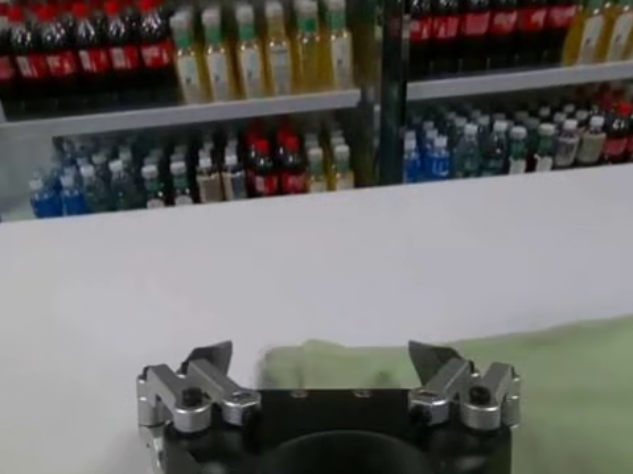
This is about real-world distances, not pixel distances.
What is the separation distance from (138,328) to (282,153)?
2.980ft

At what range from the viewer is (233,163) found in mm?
1124

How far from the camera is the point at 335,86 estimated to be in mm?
1069

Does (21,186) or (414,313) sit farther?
(21,186)

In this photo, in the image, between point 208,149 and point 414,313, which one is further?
point 208,149

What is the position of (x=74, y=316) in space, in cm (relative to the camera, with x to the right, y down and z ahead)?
(-16.5, 5.4, 28.6)

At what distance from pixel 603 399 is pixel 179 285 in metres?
0.26

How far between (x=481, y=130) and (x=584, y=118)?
292 millimetres

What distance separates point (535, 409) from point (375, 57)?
89.7cm

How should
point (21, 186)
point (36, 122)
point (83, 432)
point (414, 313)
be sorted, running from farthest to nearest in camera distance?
point (21, 186) → point (36, 122) → point (414, 313) → point (83, 432)

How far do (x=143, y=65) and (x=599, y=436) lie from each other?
1.07 m

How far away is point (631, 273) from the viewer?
0.31 metres

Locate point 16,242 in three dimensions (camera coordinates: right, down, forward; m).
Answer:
(-0.266, 0.005, 0.371)

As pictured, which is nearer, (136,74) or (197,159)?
(136,74)

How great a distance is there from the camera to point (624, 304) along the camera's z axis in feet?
0.92

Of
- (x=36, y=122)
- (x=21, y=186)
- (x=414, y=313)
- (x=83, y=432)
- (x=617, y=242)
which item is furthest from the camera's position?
(x=21, y=186)

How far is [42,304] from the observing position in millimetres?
298

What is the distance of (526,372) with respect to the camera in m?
0.24

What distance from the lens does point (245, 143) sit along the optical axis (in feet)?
3.94

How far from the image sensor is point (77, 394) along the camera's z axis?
23.3cm

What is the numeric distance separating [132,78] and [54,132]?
0.23 meters

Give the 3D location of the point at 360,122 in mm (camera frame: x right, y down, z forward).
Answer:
(109, -293, 1127)

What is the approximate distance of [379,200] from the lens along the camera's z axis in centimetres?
41.1
